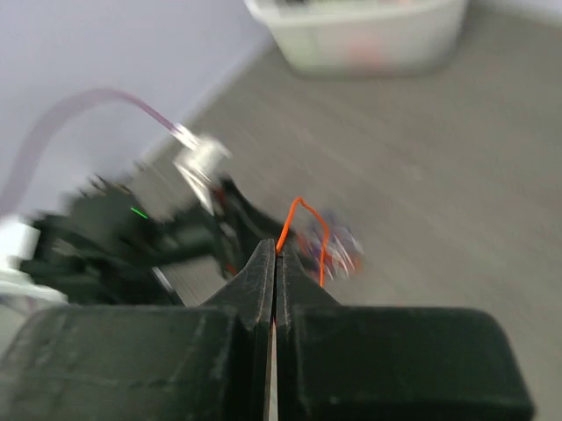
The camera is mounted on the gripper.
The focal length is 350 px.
(1) Does point (147,114) appear deeper in the image than point (514,163)? (yes/no)
Solution: yes
(2) Does point (497,303) appear deeper in the image than point (89,34)? (yes/no)
Solution: no
(3) Does point (378,252) appear deeper in the image than point (154,61)? (yes/no)
Solution: no
(4) Please report the distance between the lens and point (371,71). Measure in inches. Roughly is fine.
Solution: 23 inches
(5) how far is point (89,34) from point (514,163) in real life
Measure in inches. Roughly is fine.
Solution: 26 inches
(6) Roughly how far is point (378,252) from point (147,114) in the actual scene? Measure in inches. Roughly is fine.
Solution: 21 inches
